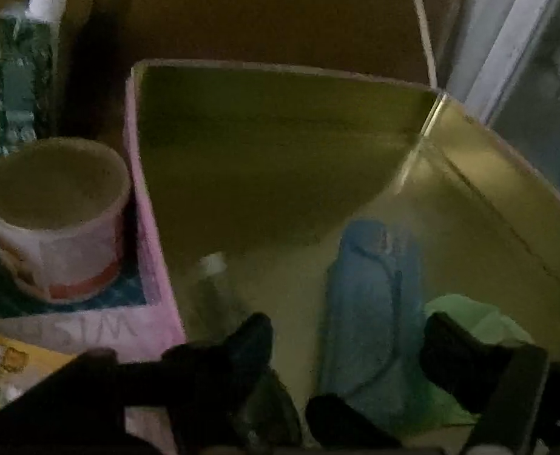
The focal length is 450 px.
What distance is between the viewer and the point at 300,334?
23.5cm

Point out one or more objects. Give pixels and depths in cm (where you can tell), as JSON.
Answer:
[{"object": "paper cup", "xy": [56, 218], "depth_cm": 20.0}, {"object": "light green cloth", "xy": [472, 316]}, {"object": "dark tube", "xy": [278, 400]}, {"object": "white cap", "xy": [48, 5], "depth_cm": 25.2}]

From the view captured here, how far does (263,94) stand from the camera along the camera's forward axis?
34.9cm

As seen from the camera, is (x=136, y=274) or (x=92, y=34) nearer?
(x=136, y=274)

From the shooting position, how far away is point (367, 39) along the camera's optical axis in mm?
392

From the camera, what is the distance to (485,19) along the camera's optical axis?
44.7cm

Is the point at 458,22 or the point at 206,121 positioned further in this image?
the point at 458,22

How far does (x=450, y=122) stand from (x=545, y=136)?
14.8cm

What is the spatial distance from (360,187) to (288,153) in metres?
0.07

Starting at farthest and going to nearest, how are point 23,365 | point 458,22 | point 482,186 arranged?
point 458,22
point 482,186
point 23,365

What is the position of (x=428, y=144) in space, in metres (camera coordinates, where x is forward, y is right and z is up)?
(0.427, 0.147, 0.084)

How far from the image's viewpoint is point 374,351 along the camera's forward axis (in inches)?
8.28

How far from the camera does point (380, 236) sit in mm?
268

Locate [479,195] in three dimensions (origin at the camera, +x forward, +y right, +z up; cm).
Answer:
(38.0, 18.0, 2.9)

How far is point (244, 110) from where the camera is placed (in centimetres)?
35.2

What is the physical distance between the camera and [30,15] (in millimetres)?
247

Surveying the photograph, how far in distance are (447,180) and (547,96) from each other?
0.18 meters

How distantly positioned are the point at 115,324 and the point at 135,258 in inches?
1.81
